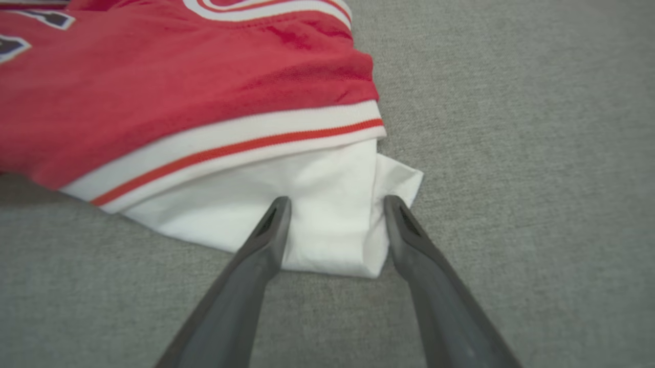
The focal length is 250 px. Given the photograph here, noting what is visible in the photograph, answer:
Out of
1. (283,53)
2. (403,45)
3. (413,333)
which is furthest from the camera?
(403,45)

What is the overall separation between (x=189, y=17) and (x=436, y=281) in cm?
16.2

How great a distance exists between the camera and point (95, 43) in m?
0.110

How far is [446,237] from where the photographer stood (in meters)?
0.091

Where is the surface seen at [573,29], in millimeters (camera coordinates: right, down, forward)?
(133, -82, 127)

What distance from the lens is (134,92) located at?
0.100 meters

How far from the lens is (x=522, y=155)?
0.099 metres

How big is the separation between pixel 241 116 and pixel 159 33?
0.070 m

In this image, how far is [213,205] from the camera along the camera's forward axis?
0.329 ft

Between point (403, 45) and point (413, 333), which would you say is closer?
point (413, 333)

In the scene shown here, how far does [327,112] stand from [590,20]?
0.527 ft

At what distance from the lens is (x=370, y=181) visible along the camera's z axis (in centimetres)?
10.0

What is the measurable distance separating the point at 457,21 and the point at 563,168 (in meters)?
0.097

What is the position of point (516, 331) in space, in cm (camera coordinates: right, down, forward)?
(6.1, 4.8, 7.8)

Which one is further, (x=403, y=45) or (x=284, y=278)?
(x=403, y=45)

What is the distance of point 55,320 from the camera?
9.6 cm

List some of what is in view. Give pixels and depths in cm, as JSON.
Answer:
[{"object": "white sleeve", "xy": [246, 204], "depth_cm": 10.1}]

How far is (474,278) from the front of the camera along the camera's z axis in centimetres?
8.5
